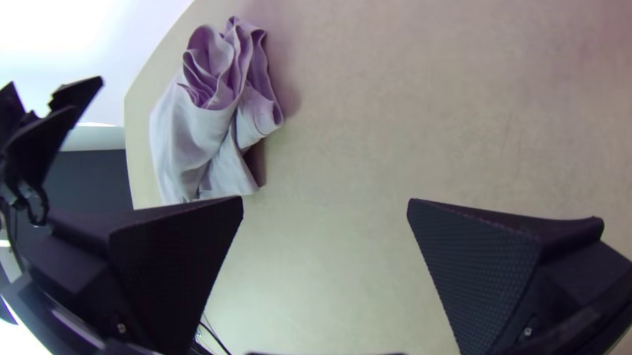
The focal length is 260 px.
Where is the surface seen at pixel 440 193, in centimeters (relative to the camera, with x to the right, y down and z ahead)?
(9.2, 1.5, 18.0)

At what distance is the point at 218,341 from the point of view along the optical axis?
464 millimetres

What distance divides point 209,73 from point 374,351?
1.130 feet

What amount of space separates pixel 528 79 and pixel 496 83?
0.085 ft

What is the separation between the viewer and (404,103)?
0.186 metres

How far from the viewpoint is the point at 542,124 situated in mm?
127

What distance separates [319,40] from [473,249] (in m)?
0.222

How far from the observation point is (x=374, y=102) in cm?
20.1

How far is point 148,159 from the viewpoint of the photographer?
0.539 metres

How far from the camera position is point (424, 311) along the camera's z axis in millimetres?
198

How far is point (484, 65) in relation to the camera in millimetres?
145

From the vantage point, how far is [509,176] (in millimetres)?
148

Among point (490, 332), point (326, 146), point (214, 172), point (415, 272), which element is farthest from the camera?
point (214, 172)

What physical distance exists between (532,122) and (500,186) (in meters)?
0.051

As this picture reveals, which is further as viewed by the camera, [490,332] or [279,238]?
[279,238]

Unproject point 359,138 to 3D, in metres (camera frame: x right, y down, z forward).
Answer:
(0.036, -0.032, 0.213)

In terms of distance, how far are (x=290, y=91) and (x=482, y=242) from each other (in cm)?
22.7

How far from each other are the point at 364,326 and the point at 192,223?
9.14 inches

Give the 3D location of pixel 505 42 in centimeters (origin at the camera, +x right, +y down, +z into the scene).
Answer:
(13.4, -9.0, 13.0)

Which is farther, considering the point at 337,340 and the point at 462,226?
the point at 337,340

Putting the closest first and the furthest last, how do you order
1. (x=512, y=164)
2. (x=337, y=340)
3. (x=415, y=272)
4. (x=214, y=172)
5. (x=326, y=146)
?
(x=512, y=164), (x=415, y=272), (x=326, y=146), (x=337, y=340), (x=214, y=172)

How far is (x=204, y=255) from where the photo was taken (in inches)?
3.08
